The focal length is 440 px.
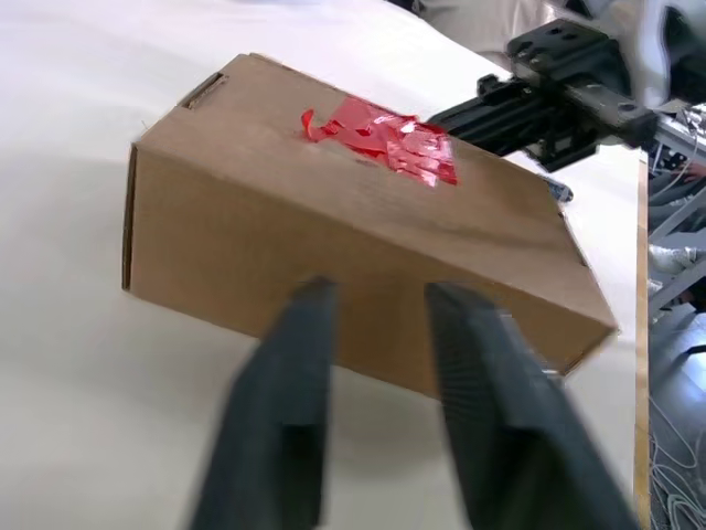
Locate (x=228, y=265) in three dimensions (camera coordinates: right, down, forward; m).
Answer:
(-0.039, -0.001, 0.139)

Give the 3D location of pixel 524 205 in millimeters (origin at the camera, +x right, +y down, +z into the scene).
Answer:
(70, -25, 177)

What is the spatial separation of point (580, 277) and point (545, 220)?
3.3 cm

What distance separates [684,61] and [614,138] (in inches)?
1.95

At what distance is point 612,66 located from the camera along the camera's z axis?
0.185 m

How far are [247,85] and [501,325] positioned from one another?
5.69 inches

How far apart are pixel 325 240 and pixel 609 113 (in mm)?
133

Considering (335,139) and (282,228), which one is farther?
(335,139)

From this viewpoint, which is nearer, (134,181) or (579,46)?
(134,181)

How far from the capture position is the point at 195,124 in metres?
0.134

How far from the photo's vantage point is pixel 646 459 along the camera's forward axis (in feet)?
0.678

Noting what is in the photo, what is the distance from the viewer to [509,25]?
0.855 metres

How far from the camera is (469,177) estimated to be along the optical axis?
177 millimetres

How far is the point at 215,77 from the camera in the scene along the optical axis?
0.168 meters

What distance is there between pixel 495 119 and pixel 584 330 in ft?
0.384

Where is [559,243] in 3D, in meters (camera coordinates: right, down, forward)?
(0.079, -0.009, 0.164)

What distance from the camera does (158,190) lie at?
12.4 centimetres

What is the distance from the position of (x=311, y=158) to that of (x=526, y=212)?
0.294ft

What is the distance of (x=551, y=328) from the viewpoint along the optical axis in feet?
0.452

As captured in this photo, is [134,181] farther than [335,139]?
No

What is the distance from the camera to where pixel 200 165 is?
118 millimetres
